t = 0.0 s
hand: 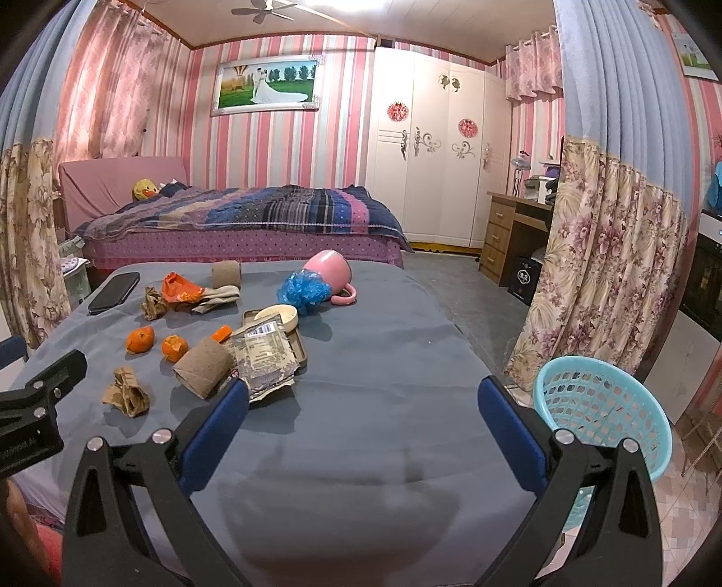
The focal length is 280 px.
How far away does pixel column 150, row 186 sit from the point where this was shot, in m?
The camera sees pixel column 150, row 186 at a depth of 1.89 m.
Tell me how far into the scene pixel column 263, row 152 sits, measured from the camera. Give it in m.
The z-distance from the camera to pixel column 263, row 152 is 2.80 m.
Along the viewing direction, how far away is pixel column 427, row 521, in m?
The z-distance from the camera to pixel column 427, row 521 is 0.15 m.
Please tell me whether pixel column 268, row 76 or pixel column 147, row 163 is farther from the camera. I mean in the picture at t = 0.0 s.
In terms of distance to the camera, between pixel column 268, row 76 and pixel column 147, row 163 the larger belongs to pixel column 268, row 76.
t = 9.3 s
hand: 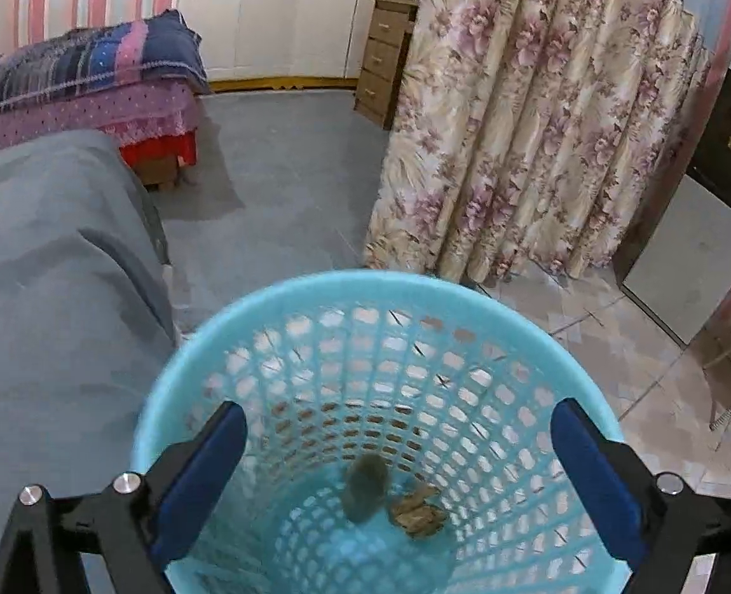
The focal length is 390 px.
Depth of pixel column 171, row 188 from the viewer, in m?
Pixel column 171, row 188 lies at roughly 1.24 m from the camera.
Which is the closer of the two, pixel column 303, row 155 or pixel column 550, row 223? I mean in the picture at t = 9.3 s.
Comparing pixel column 303, row 155 with pixel column 550, row 223, the nearer to the camera is pixel column 550, row 223.
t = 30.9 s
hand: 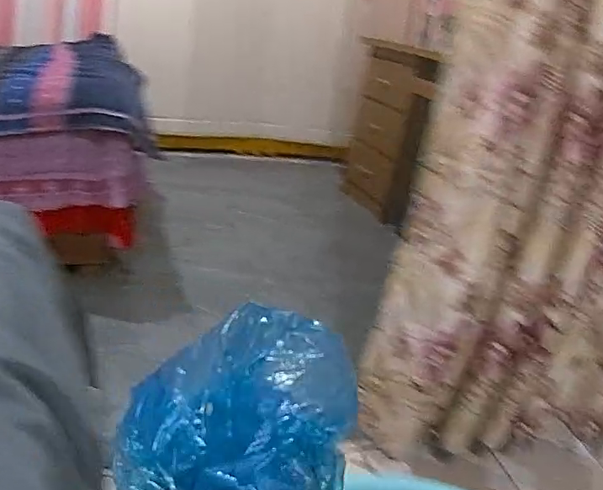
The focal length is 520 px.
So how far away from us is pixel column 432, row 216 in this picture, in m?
The camera depth at pixel column 432, row 216 is 0.73 m.
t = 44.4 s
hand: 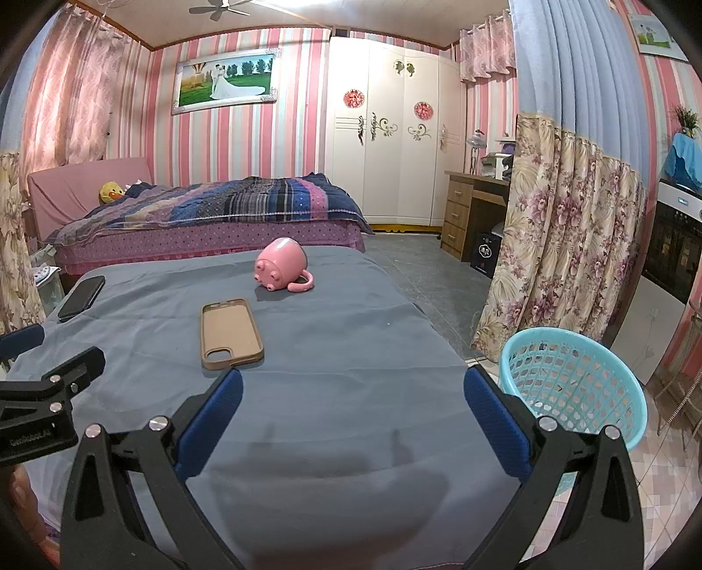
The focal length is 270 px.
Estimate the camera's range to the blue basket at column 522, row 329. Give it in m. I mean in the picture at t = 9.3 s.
The camera is separated from the blue basket at column 522, row 329 by 0.24 m.
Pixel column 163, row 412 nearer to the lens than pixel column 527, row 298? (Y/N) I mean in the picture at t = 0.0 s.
Y
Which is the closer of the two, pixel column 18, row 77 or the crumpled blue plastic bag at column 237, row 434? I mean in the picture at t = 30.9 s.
Checking pixel column 18, row 77 against the crumpled blue plastic bag at column 237, row 434, the one with less depth is the crumpled blue plastic bag at column 237, row 434.
